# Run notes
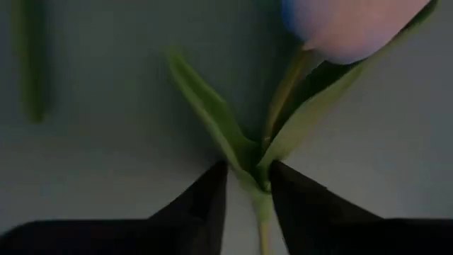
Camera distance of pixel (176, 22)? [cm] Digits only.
8

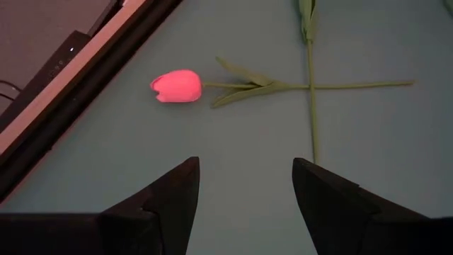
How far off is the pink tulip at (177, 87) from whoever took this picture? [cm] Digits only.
23

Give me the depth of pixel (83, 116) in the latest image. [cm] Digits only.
23

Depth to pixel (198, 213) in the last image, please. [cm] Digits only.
25

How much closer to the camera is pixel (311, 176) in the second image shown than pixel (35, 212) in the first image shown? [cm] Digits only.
3

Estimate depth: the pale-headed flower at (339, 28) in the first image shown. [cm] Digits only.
7

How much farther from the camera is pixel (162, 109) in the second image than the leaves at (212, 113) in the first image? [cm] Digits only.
15

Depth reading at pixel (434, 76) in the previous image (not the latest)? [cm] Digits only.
12

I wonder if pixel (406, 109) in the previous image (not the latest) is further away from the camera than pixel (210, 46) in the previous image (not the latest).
Yes.

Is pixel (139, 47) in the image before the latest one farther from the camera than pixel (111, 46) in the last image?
No.

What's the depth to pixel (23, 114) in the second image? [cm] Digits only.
21

